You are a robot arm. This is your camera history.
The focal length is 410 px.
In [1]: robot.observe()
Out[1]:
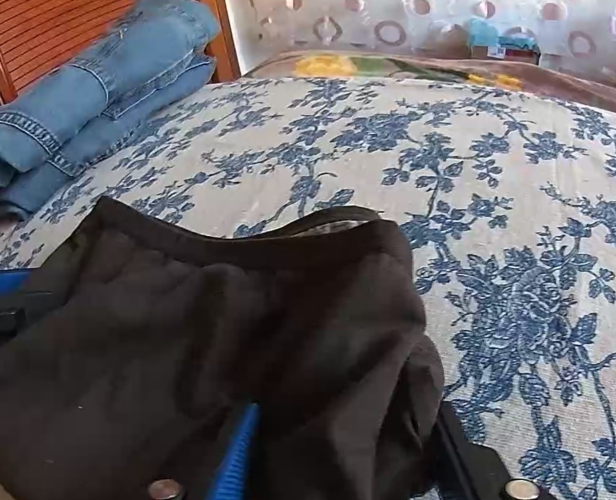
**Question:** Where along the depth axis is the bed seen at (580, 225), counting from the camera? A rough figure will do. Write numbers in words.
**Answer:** One hundred seventy-seven millimetres.

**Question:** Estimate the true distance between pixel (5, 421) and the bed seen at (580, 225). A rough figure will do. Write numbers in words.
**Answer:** Two hundred seventy-seven millimetres.

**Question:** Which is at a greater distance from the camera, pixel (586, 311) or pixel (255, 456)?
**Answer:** Pixel (586, 311).

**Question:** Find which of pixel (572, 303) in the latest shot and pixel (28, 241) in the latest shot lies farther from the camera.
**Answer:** Pixel (28, 241) in the latest shot.

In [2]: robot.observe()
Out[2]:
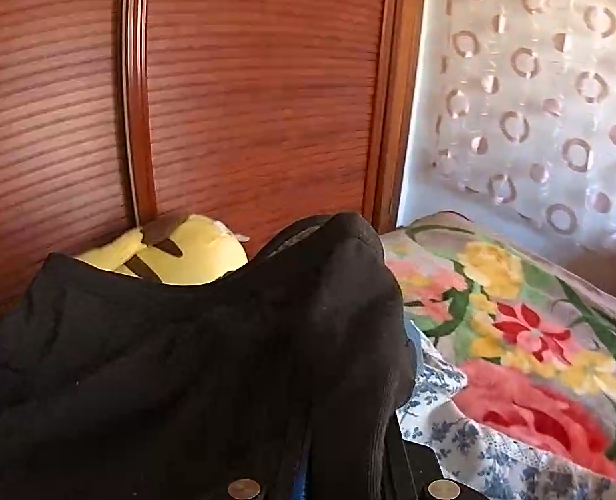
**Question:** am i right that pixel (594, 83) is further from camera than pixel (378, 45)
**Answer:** Yes.

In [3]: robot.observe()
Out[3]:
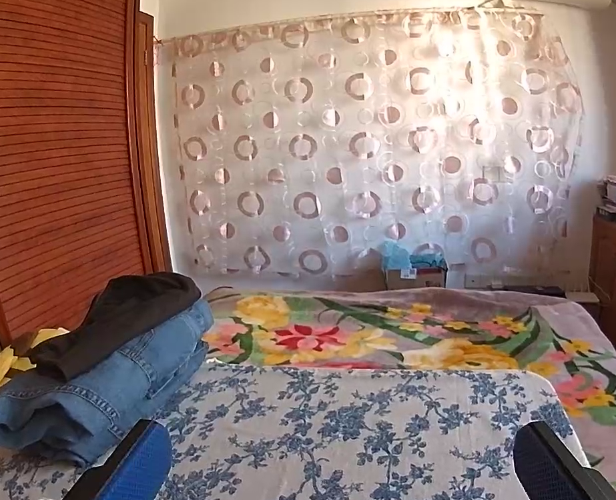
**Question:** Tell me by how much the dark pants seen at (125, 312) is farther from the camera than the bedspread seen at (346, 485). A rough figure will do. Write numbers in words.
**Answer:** One hundred sixty millimetres.

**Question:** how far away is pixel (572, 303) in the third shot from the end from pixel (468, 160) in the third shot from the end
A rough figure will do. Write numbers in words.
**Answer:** One hundred sixteen millimetres.

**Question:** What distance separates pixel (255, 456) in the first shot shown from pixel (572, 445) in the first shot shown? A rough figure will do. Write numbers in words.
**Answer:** One hundred millimetres.

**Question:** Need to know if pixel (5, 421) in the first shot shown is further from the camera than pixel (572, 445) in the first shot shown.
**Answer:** Yes.

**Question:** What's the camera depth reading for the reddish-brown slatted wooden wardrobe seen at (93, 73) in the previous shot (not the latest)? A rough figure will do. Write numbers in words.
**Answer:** Six hundred forty-two millimetres.

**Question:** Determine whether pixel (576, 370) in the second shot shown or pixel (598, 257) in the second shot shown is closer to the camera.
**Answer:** Pixel (576, 370) in the second shot shown.

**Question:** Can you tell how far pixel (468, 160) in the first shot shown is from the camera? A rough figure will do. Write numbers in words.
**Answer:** Two hundred thirty-one millimetres.

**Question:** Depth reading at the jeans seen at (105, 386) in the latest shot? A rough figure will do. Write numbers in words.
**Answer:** Three hundred seventy-five millimetres.

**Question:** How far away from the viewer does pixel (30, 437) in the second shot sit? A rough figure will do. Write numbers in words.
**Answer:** One hundred forty-two millimetres.

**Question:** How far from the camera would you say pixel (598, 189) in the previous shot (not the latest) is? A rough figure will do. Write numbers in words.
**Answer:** One thousand four hundred seventy-three millimetres.

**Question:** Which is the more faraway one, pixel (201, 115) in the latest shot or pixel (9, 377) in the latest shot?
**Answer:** Pixel (201, 115) in the latest shot.

